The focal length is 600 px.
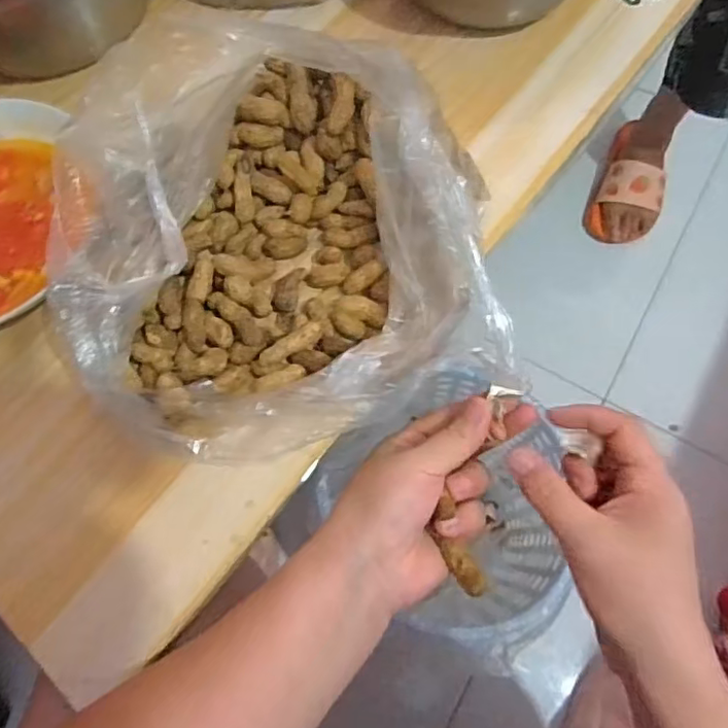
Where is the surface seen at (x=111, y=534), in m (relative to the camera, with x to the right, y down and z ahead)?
(-0.144, 0.095, 0.343)

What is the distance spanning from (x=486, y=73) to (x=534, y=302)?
2.396 feet

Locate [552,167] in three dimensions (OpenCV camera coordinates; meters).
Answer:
(0.130, -0.139, 0.417)

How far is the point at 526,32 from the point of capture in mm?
459

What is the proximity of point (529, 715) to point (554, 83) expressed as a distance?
27.42 inches

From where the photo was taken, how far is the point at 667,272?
97.6 centimetres

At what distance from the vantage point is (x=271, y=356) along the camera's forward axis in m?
0.352

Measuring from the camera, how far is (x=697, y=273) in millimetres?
962

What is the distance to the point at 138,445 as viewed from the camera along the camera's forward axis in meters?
0.352

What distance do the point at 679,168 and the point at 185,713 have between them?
1.066 metres

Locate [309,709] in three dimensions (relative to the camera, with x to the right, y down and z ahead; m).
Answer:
(-0.027, 0.160, 0.301)

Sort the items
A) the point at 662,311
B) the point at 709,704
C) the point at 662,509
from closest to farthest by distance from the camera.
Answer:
1. the point at 709,704
2. the point at 662,509
3. the point at 662,311

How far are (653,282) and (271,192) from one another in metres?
0.792

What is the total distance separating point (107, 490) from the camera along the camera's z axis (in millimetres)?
350

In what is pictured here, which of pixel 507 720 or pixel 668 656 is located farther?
pixel 507 720

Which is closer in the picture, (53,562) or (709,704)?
(709,704)

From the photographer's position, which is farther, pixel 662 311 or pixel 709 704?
pixel 662 311

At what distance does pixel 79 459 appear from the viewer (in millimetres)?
355

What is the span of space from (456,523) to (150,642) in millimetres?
173

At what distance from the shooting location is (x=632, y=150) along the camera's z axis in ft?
3.137

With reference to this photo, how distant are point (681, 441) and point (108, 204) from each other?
0.814 m

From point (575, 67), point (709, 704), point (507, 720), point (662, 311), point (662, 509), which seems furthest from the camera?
point (662, 311)

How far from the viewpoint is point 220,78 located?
14.03 inches
